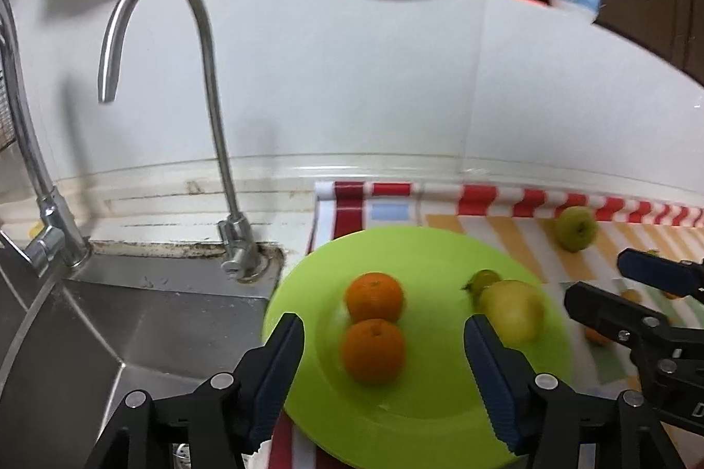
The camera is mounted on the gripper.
<question>How wide must the gripper open to fit around the large orange seen at <374, 343> in mm? Just the number.</question>
<answer>38</answer>
<question>I'm trying to figure out if the small green fruit seen at <575, 226> or the large orange seen at <374, 343> is closer to the camera. Which?</question>
<answer>large orange</answer>
